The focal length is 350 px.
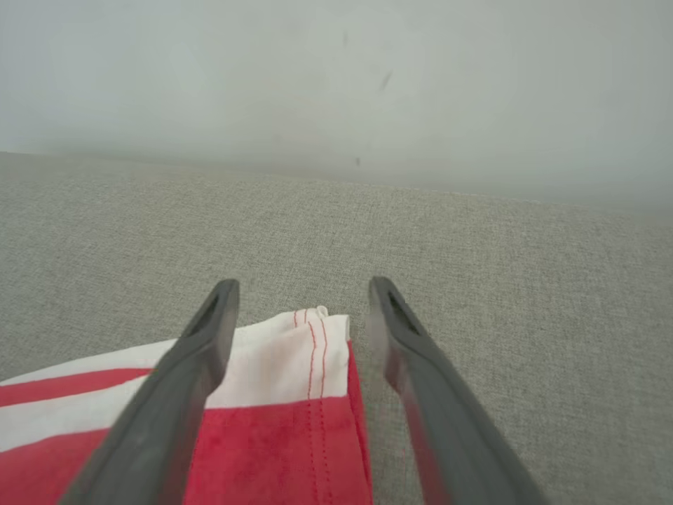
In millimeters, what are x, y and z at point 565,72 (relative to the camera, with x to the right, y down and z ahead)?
(174, -137, 277)

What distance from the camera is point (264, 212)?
217 mm

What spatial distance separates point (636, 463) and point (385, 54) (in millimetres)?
311

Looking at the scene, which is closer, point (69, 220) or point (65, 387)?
point (65, 387)

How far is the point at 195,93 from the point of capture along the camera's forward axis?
0.384 m

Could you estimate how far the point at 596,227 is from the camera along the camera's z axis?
0.181 m

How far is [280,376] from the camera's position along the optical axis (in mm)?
139

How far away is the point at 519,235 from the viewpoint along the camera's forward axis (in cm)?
18.2

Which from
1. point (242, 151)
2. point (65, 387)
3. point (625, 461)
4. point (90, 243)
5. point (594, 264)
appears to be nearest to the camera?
point (625, 461)

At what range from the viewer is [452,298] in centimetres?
15.9

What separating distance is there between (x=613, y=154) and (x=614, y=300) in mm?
226

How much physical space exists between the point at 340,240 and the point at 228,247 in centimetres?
6.6

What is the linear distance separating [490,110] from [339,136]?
0.473 ft

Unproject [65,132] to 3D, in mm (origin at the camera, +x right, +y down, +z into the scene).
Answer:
(-405, -181, 497)

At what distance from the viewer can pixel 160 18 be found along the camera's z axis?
329 mm

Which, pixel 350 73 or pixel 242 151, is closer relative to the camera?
pixel 350 73

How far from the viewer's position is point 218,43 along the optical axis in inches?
13.18

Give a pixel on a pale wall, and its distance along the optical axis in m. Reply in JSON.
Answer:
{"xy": [315, 77], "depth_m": 0.335}
